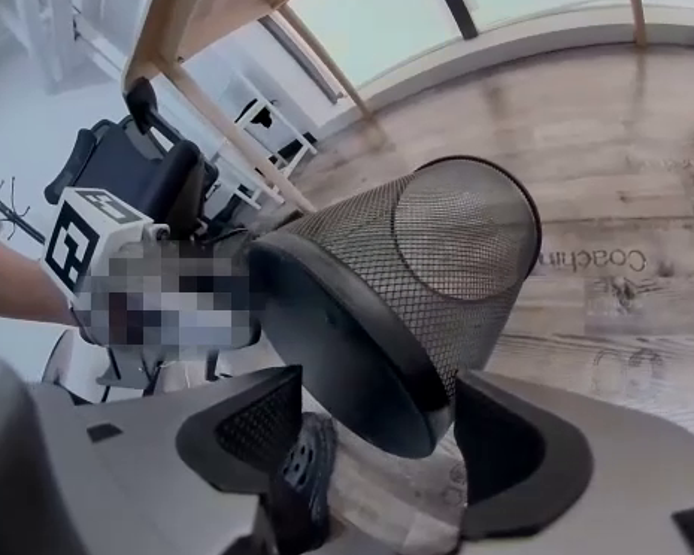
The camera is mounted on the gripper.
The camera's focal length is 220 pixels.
**Question:** Give me the range from the camera to point (345, 452). Answer in centimetres.
**Answer:** 36.4 cm

**Question:** Report the point-to-point distance between point (361, 124) and point (267, 203). Answer in centimetres.
**Answer:** 71.5 cm

**Question:** What is the depth value of point (317, 439) (centimetres)?
**Answer:** 36.6 cm

**Question:** What's the distance to point (263, 384) from the camera position (centimetres)?
**Answer:** 7.1 cm

